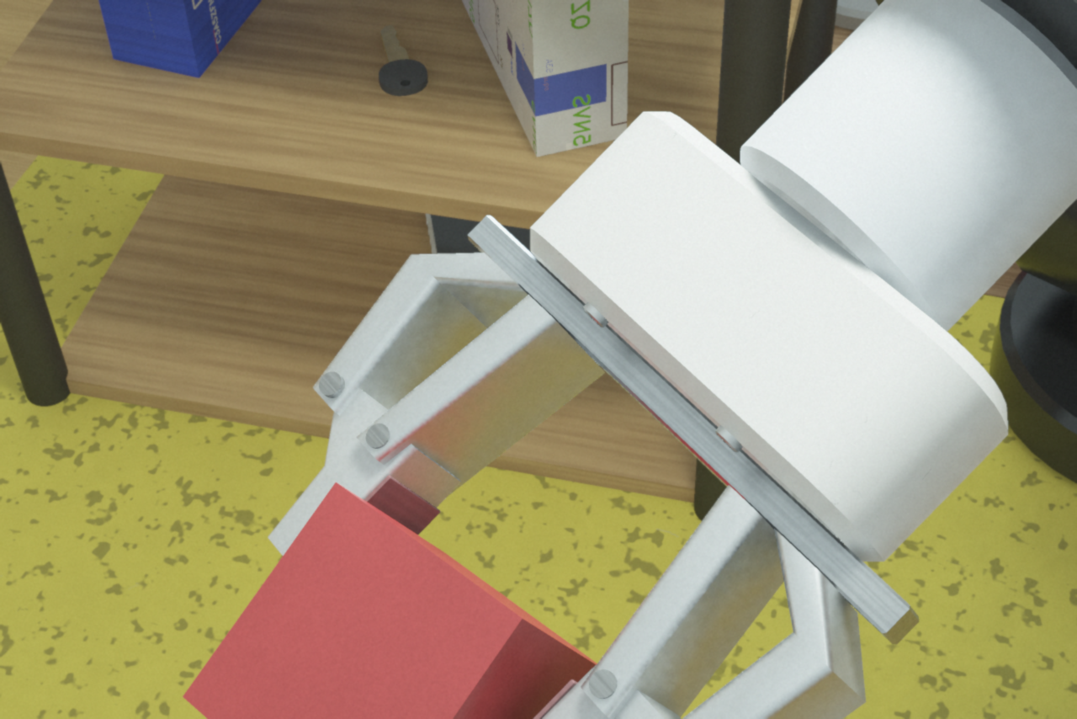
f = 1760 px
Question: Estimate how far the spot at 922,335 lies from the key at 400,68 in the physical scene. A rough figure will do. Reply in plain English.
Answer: They're about 45 centimetres apart.

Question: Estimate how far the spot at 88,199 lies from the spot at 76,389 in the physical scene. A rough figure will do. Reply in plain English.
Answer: They're about 13 centimetres apart.

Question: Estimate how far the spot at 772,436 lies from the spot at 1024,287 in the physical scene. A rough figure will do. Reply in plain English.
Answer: They're about 53 centimetres apart.

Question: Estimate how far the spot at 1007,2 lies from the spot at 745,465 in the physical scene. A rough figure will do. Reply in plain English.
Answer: They're about 9 centimetres apart.

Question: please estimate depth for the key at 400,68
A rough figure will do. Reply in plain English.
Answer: Roughly 69 centimetres.

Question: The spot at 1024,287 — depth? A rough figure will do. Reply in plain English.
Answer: Roughly 77 centimetres from the viewpoint.

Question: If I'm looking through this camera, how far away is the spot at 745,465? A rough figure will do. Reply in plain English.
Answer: 29 centimetres or so.

